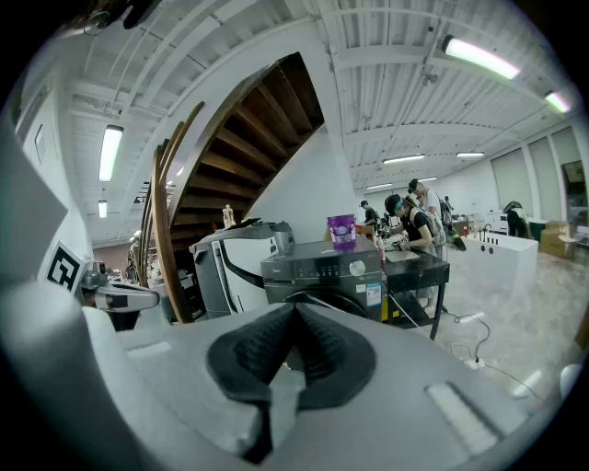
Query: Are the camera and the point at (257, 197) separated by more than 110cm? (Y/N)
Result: Y
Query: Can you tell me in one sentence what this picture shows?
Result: A wide-angle view over a gripper shows a large white workshop-like room with a wooden staircase, a grey front-loading machine, a black table and several people in the background.
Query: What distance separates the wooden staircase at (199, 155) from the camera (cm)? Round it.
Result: About 100cm from the camera.
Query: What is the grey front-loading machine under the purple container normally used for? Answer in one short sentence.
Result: It is normally used for washing clothes.
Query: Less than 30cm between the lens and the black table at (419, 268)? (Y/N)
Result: N
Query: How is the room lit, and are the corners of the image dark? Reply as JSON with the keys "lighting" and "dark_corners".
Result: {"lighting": "bright ceiling lights", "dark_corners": true}
